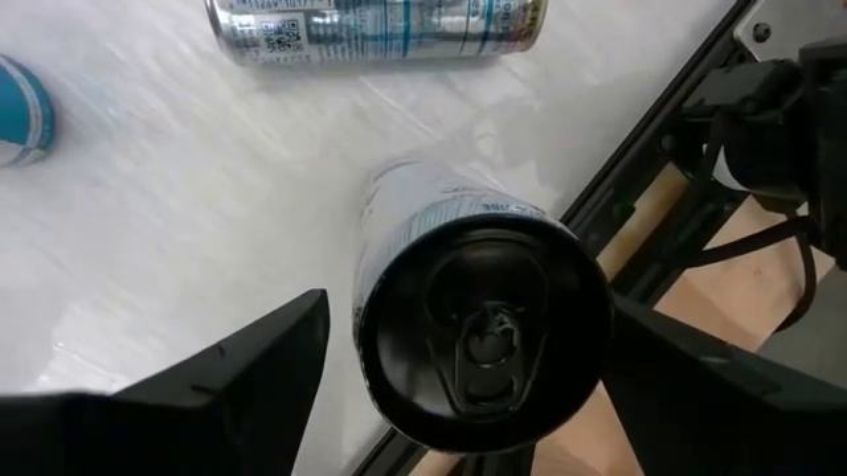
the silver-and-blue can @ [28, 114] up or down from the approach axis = Up.
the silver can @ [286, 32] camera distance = 17.1 centimeters.
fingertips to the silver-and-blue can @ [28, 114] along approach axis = 9.7 centimeters.
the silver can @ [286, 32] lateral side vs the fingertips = Left.
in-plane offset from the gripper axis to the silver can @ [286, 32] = Left 6.5 centimeters, up 7.3 centimeters.
